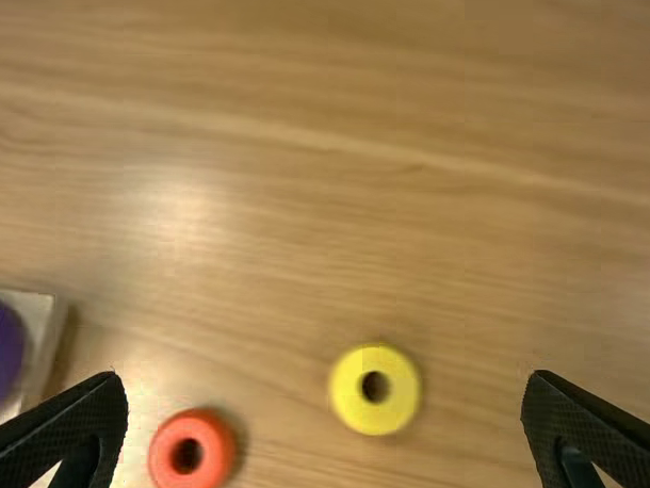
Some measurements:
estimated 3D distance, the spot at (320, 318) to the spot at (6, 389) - 169 mm
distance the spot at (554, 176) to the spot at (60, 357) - 334 mm
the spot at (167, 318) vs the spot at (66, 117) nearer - the spot at (167, 318)
